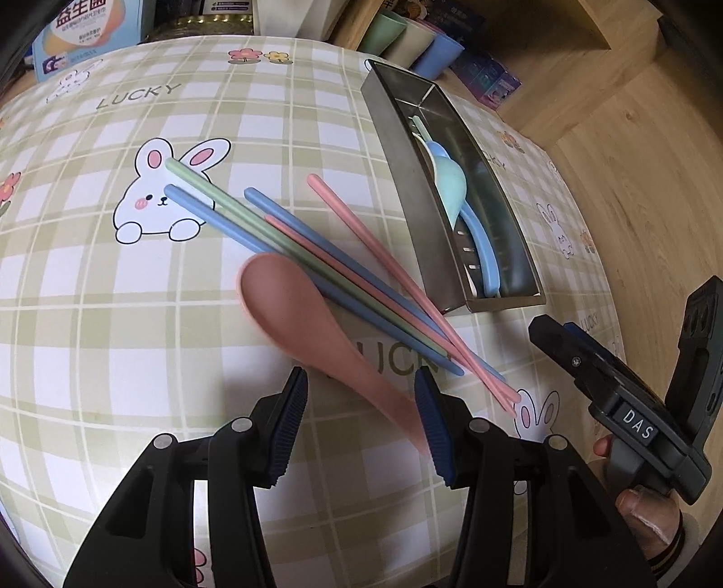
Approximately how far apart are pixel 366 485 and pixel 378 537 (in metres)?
0.039

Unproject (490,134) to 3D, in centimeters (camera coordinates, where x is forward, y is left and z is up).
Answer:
(36.0, -21.4, 27.3)

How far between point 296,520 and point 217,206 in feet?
0.602

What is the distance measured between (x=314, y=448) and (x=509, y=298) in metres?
0.147

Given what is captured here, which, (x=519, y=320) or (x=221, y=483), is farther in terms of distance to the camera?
(x=519, y=320)

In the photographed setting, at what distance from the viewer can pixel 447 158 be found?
0.211 m

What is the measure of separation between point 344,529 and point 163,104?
34.0cm

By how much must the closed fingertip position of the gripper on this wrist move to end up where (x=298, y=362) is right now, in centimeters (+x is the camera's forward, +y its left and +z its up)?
(0.8, 3.1, 0.3)

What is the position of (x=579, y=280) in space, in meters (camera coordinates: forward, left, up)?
(0.322, -0.331, 0.031)

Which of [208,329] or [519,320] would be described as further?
[519,320]

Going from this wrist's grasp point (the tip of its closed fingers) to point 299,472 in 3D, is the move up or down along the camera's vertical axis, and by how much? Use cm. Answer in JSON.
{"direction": "down", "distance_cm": 5.2}

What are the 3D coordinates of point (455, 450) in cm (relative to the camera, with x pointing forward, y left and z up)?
(6.8, -2.8, -4.3)

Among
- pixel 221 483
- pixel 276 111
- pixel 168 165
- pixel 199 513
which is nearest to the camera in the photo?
pixel 221 483

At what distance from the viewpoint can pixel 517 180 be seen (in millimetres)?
330

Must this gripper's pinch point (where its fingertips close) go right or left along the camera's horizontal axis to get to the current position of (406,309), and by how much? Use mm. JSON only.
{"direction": "right", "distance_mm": 30}

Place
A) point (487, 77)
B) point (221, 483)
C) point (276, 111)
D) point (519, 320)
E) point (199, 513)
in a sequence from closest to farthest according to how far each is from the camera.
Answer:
point (221, 483) < point (199, 513) < point (276, 111) < point (519, 320) < point (487, 77)

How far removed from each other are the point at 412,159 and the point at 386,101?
81 mm

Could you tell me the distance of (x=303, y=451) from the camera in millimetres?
124

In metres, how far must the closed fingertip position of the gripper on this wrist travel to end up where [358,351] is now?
0.016

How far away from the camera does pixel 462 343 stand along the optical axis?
17.1 centimetres

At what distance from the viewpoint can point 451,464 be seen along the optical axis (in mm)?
65

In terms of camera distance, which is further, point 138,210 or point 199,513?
point 138,210

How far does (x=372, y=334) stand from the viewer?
16.0 centimetres

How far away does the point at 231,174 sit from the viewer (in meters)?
0.157

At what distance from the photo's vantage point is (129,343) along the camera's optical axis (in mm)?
104

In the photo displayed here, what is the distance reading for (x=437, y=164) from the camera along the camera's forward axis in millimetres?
204

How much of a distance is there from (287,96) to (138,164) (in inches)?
5.92
